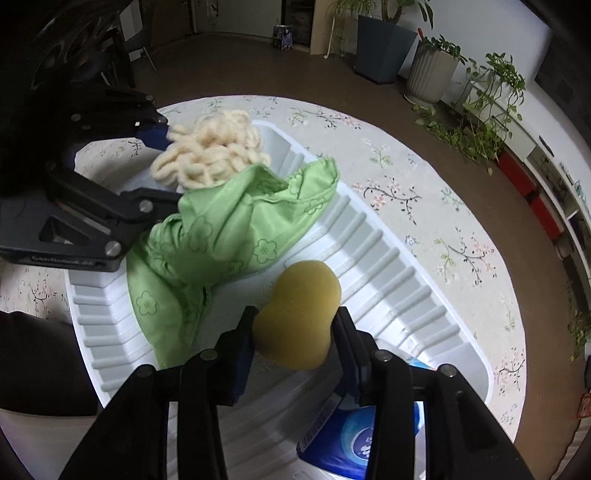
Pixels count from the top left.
Suppose the picture is shown in a mirror. Does the white ribbed tray at (392,300) then appear on the right?
Answer:
no
Which way should the camera turn, right or left, for the white ribbed tray at (392,300) to leave the frame before whatever is at the centre of the current view does?
Answer:
left
